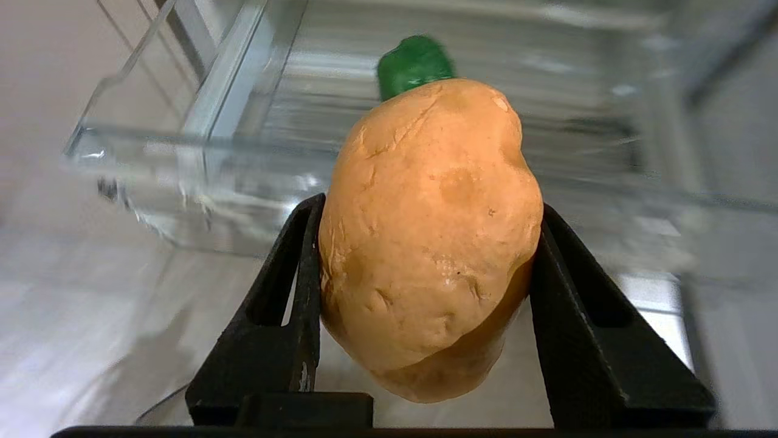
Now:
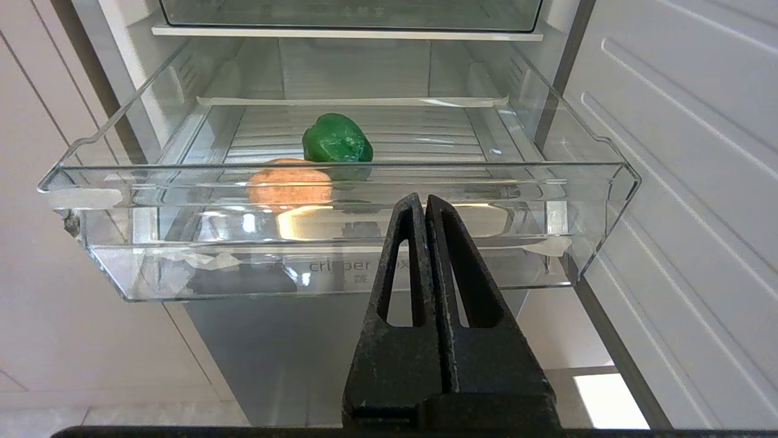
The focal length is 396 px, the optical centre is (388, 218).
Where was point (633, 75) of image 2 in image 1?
out of view
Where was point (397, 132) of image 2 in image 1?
[498, 48]
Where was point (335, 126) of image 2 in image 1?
[417, 57]
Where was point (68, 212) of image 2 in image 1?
[101, 177]
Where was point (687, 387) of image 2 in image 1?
out of view
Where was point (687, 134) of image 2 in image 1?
out of view
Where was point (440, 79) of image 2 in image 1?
out of view
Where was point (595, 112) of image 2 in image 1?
out of view
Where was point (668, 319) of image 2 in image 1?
out of view
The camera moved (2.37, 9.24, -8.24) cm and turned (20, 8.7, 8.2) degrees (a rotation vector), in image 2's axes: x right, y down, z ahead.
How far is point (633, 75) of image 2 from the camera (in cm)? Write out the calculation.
Match in image 1: out of view, so can't triangulate
Depth by eye ≈ 33.2 cm
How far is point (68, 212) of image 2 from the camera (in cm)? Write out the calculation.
Match in image 1: (101, 177)
Lens distortion: small
Corrected for the turn = (101, 177) rotated by (-20, -8.7, -8.2) degrees = (-14, 377)
Disparity in y = 377 − 212 = 165 px
Pixels from centre = 377 − 218 = 159 px
Depth = (focal length × move down − pixels from centre × move ahead) / disparity = (396 × 9.24 − 159 × (-8.24)) / 165 = (3659.04 − (-1310.16)) / 165 = 4969.2 / 165 = 30.1 cm
